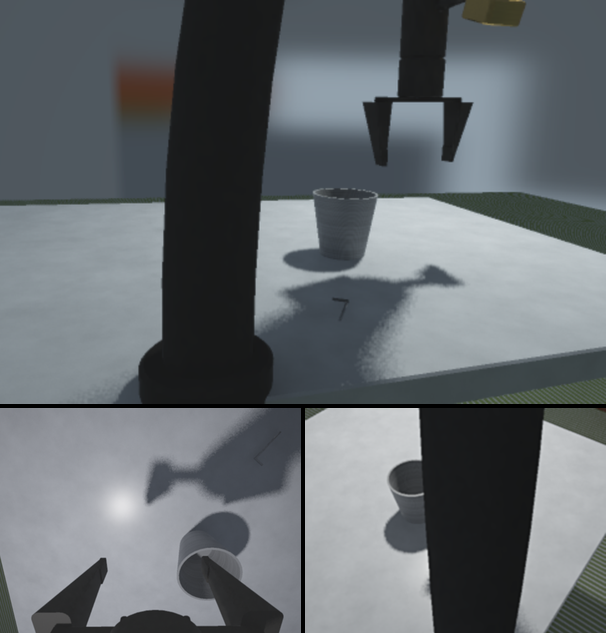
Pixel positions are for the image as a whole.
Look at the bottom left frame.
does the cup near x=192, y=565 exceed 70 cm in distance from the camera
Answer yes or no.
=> No.
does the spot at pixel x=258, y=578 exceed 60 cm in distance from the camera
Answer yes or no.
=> No.
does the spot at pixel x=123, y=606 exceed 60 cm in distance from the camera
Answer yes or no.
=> No.
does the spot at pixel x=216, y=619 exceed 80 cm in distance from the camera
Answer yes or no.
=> No.
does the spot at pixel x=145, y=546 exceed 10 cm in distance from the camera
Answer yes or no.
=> Yes.
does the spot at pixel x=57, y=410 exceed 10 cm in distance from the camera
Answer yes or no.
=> Yes.
